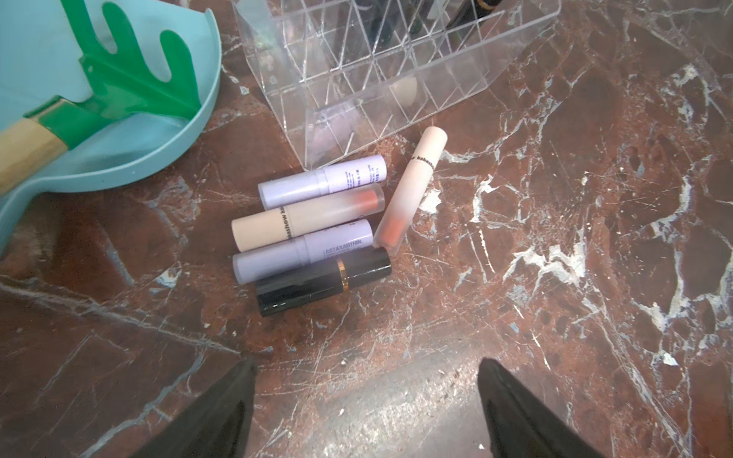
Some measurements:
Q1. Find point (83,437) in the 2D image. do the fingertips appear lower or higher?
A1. Higher.

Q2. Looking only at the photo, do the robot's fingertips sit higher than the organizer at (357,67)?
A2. No.

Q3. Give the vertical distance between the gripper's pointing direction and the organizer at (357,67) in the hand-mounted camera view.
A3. 10.2 cm up.

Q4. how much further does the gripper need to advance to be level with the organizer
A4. 16.3 cm.

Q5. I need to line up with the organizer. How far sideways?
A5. 0.6 cm to the left.

